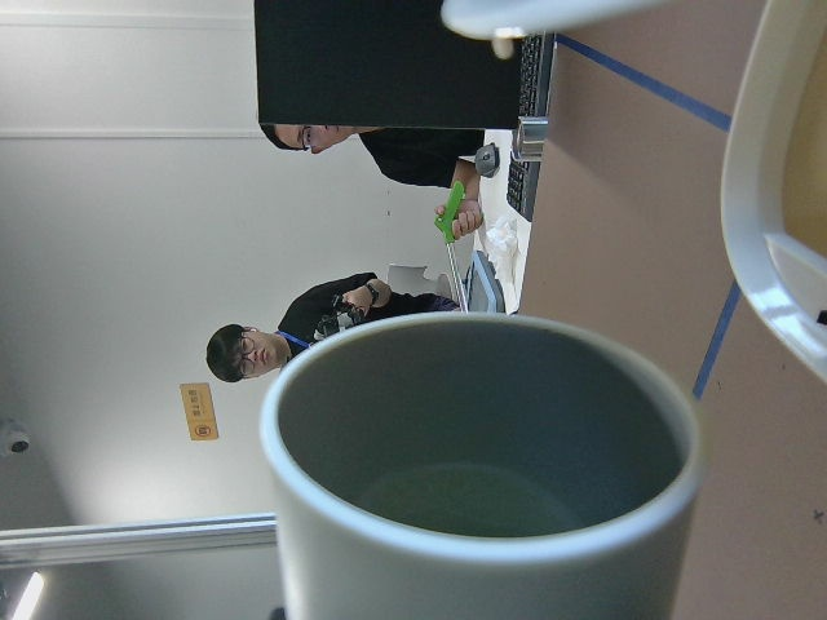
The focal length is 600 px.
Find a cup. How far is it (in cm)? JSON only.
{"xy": [481, 465], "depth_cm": 15.8}
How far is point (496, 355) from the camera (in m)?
0.154
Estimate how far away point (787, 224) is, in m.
0.187
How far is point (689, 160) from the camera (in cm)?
44.4
